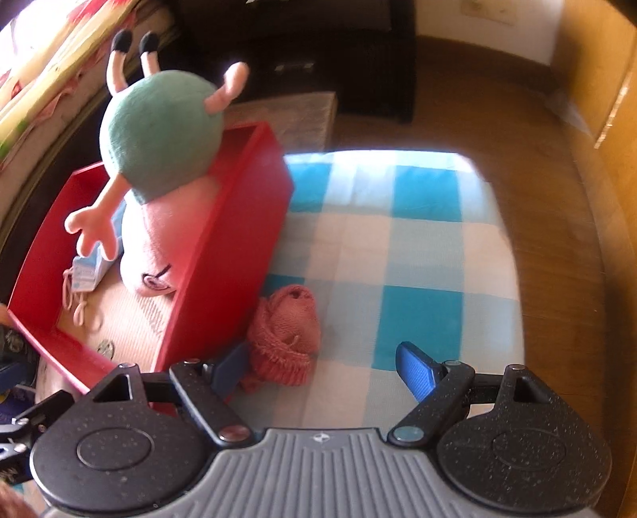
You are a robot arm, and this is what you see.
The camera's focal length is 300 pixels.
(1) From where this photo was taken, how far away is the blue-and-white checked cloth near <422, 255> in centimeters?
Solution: 20.2 cm
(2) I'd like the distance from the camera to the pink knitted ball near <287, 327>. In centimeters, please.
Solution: 17.4 cm
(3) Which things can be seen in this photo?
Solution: A red box, a plush toy, a checked cloth, a pink knitted item, a face mask and a gripper
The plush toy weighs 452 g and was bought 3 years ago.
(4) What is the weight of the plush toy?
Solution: The plush toy weighs 452 g.
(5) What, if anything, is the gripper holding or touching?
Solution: Nothing clearly held
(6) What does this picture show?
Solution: A gripper is above a blue-and-white checked surface with a pink knitted item on it, next to a red open box holding an upside-down plush toy.
